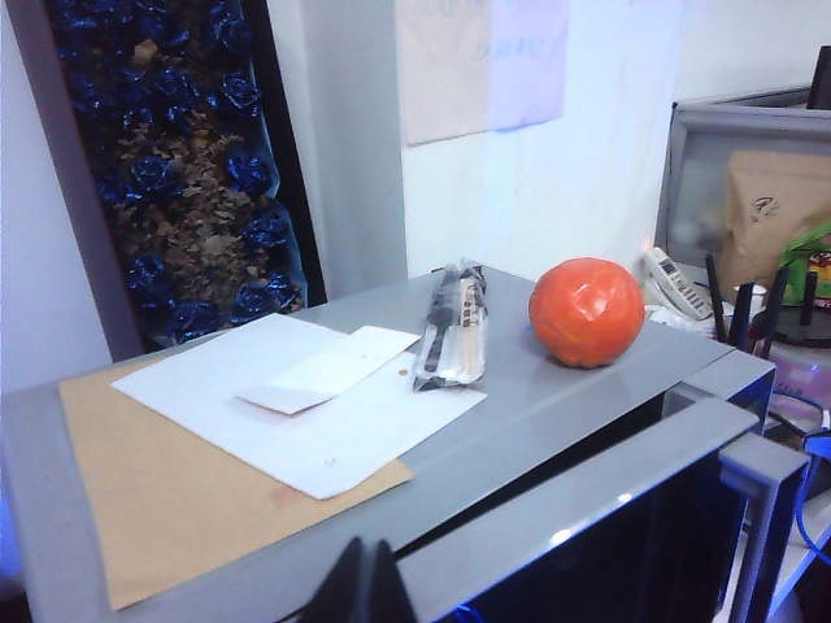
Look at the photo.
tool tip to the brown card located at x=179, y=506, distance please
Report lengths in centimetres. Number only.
23.0

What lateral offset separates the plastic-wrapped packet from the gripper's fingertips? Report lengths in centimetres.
right 2.4

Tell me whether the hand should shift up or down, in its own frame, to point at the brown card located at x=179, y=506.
down

